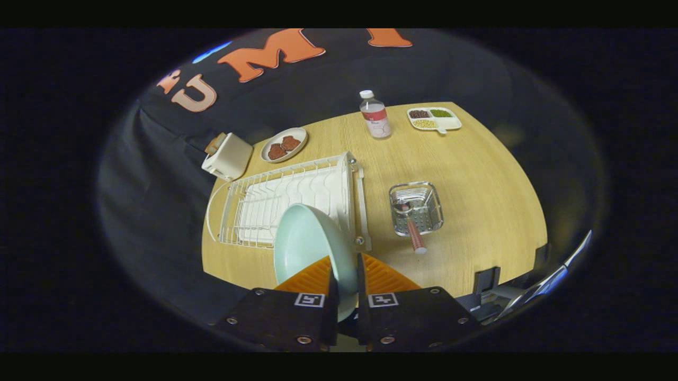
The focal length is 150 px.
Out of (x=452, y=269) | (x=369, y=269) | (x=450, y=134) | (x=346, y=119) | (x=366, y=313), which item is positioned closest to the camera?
(x=366, y=313)

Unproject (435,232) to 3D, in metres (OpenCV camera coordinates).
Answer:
(0.218, 0.041, 0.264)

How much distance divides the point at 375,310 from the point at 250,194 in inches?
21.46

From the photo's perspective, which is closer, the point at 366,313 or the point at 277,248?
the point at 366,313

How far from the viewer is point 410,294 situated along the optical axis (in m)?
0.07

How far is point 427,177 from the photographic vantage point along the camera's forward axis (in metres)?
0.31

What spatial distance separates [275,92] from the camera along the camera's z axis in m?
0.41

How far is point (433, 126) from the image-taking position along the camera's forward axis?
0.33 m

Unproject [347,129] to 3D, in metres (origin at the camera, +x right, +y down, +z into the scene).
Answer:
(0.046, -0.285, 0.447)

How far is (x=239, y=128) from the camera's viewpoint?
543mm

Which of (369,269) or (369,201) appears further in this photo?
(369,201)

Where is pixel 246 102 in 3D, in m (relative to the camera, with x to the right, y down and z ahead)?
(-0.379, -0.482, 0.425)

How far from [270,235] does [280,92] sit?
1.788 ft

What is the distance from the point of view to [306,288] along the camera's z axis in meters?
0.09

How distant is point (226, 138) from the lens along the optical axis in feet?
1.42

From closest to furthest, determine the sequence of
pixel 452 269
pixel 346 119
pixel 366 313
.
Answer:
pixel 366 313, pixel 452 269, pixel 346 119

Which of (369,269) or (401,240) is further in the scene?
(401,240)

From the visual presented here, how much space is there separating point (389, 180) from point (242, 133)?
71.7 cm

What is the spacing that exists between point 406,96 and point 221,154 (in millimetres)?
737

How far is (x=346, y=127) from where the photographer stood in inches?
17.85

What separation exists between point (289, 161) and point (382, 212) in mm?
358

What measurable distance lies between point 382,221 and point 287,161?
1.236 feet

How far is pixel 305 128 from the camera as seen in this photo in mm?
535
